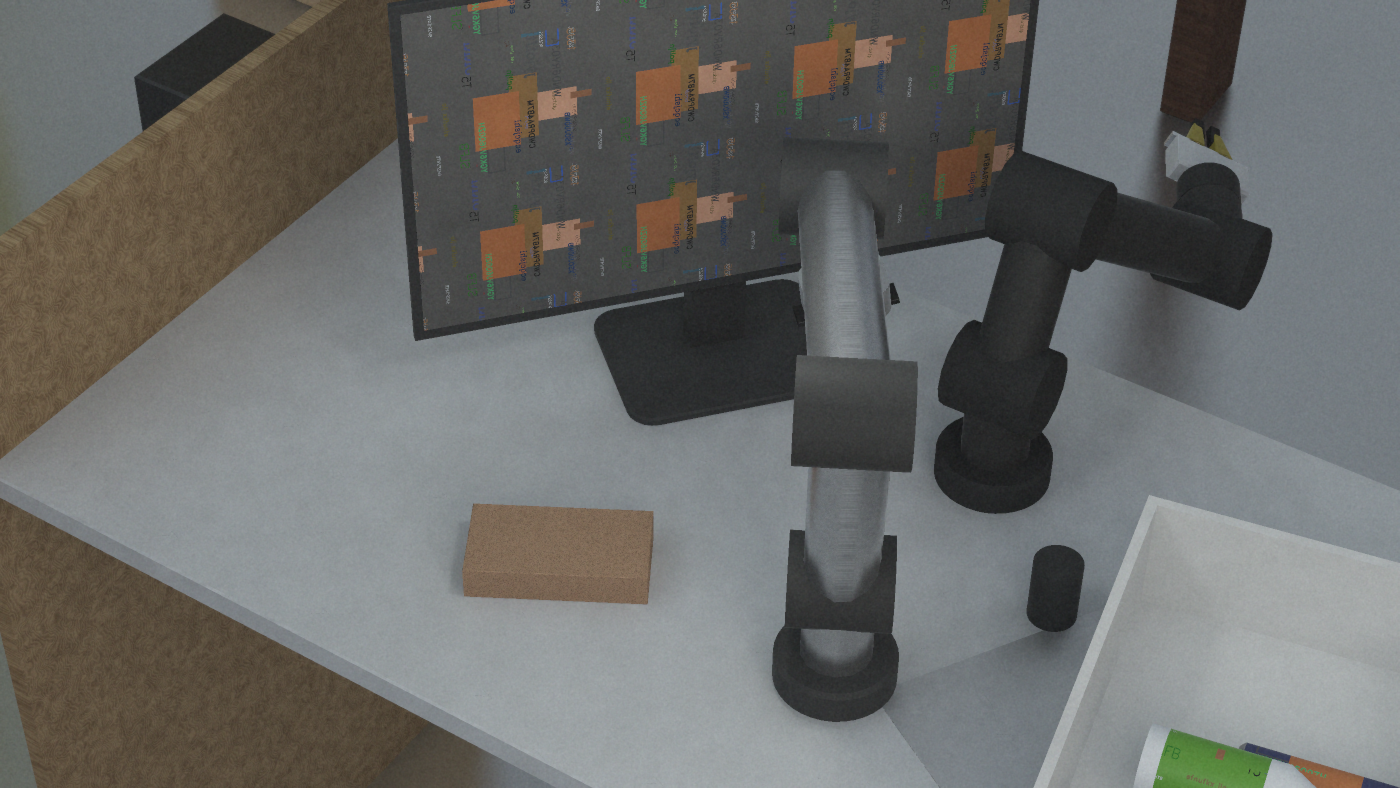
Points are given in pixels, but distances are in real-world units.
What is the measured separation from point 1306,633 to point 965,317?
1.698ft

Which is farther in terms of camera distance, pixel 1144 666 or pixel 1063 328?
pixel 1063 328

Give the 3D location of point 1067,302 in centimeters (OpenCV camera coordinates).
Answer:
(56.7, -14.1, 412.2)

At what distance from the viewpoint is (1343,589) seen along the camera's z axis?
2.273 m

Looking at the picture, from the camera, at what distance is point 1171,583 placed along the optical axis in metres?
2.344

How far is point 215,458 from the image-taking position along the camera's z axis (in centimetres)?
250.0

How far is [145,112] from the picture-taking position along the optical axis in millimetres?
3860

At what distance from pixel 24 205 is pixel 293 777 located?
4.701ft

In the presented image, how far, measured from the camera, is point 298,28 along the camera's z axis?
2659 millimetres

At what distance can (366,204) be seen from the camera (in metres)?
2.790

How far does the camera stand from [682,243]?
2.507 m

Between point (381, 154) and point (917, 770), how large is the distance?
0.995 m

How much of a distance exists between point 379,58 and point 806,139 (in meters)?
0.692

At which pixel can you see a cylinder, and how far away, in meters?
(1055,588), 2.309 meters

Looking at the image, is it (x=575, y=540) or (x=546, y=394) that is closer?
(x=575, y=540)

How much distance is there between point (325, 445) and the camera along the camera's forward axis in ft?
8.251

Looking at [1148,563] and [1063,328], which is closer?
[1148,563]

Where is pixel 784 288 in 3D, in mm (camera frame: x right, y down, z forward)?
(85, -106, 2680)

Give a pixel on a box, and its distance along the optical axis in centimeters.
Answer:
(558, 554), 236.4 centimeters
